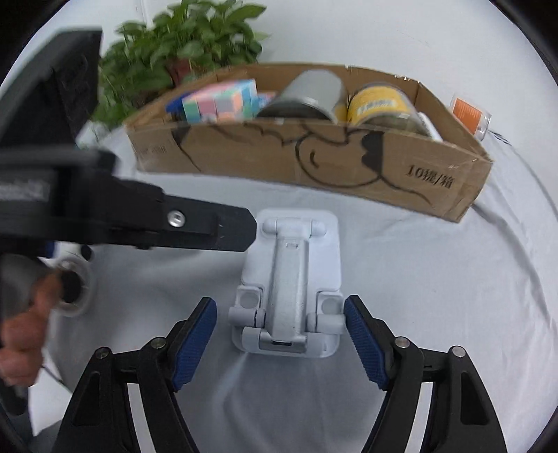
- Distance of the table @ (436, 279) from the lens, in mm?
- 132mm
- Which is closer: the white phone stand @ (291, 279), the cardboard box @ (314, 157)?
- The white phone stand
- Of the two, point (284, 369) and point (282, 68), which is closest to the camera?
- Point (284, 369)
